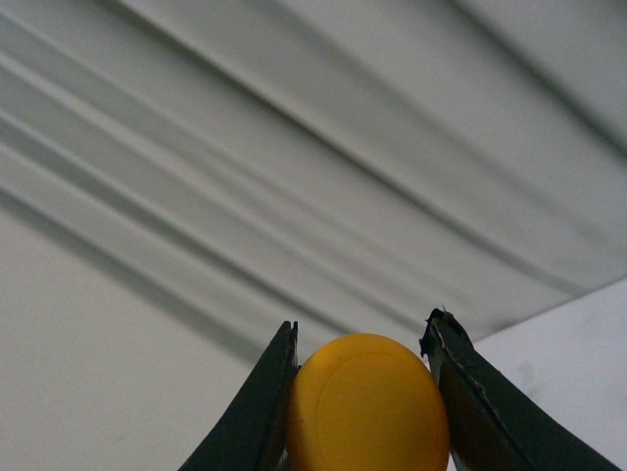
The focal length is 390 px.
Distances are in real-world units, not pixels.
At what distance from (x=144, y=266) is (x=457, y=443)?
0.876 meters

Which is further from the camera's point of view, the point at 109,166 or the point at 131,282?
the point at 131,282

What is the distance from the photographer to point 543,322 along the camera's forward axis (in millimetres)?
540

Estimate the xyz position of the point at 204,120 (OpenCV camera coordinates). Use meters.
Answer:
(-0.135, -0.147, 0.476)

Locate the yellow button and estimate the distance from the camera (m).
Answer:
(367,406), 0.077 m

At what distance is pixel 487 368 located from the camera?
3.03 inches

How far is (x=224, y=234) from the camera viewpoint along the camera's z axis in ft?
2.125

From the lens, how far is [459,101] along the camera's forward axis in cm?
34.2

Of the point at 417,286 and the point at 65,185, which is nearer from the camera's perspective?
the point at 417,286

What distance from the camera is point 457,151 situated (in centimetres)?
39.3

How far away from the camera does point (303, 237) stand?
584mm

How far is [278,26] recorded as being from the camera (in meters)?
0.361

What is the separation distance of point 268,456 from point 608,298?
538 millimetres

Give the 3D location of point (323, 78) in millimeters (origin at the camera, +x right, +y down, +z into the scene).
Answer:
(9, -158, 382)

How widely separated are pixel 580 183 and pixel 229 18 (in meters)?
0.369

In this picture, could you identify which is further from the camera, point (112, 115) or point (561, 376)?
point (112, 115)

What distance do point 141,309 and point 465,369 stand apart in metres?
0.877

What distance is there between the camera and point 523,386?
51.2cm
